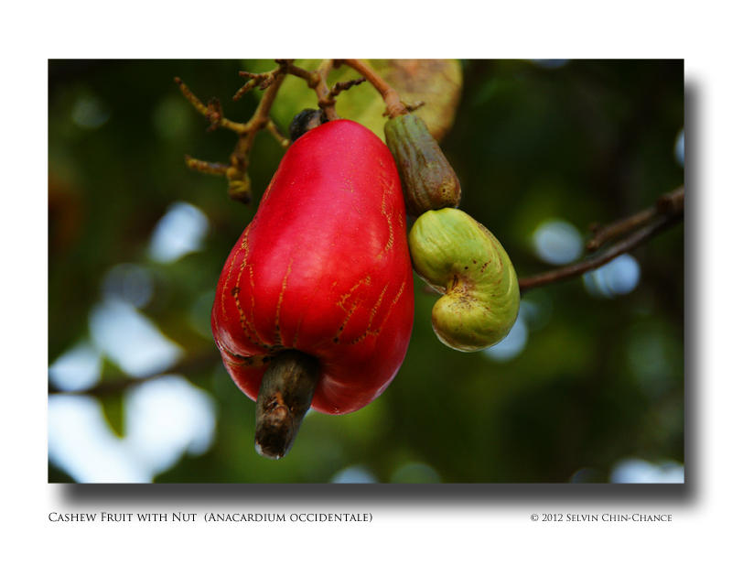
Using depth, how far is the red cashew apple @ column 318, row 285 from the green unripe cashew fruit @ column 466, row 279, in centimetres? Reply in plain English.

The actual distance between the red cashew apple @ column 318, row 285 and the green unripe cashew fruit @ column 466, row 279 is close to 4.0 cm.

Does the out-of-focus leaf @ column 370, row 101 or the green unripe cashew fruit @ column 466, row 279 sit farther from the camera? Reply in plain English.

Checking the out-of-focus leaf @ column 370, row 101 against the green unripe cashew fruit @ column 466, row 279, the farther from the camera turns out to be the out-of-focus leaf.

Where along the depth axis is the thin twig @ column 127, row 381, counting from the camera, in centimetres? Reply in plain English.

The camera's distance to the thin twig @ column 127, row 381 comes out to 50.3 cm.

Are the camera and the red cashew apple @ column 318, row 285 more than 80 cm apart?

no

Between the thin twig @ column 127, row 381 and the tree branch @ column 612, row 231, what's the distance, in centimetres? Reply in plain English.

The distance of the thin twig @ column 127, row 381 from the tree branch @ column 612, row 231 is about 20.0 cm.

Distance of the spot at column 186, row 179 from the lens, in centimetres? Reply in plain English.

The spot at column 186, row 179 is at a depth of 51.9 cm.

